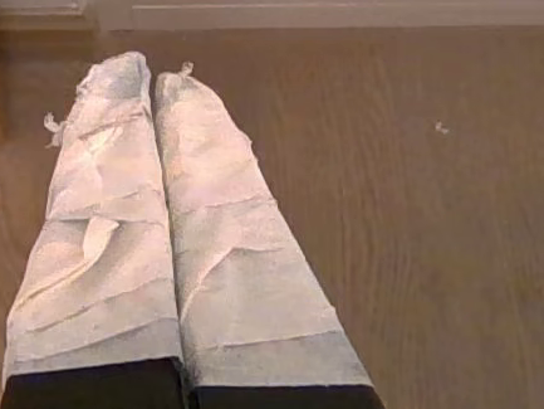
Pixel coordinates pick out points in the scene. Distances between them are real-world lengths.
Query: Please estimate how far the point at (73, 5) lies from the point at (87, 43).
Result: ~4.8cm
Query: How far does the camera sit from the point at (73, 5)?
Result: 75.5cm or so.
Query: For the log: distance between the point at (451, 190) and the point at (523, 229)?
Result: Close to 6.7cm.
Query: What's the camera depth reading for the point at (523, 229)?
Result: Its depth is about 79.9cm.
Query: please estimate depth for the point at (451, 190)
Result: About 80.1cm from the camera.
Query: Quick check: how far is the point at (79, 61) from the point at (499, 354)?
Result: ~45.4cm
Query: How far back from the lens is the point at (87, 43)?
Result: Around 79.2cm.
